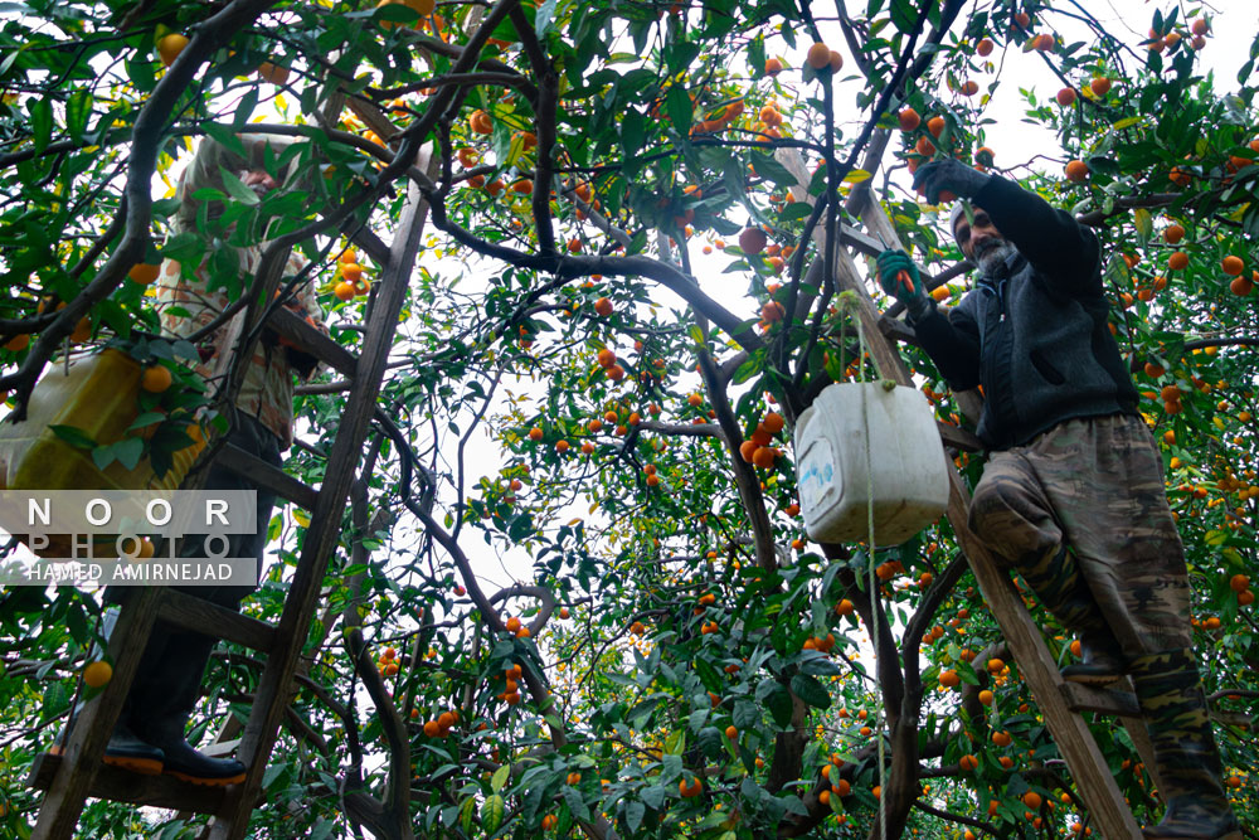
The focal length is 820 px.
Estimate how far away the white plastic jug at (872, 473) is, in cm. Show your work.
Edge pixels: (877, 380), (877, 547)
Physical span ≈ 29.8 cm
Span in the image = 547 - 380 = 167 px
Distance from the camera = focal length * physical span / span in the image = 820 * 29.8 / 167 = 146.3 cm
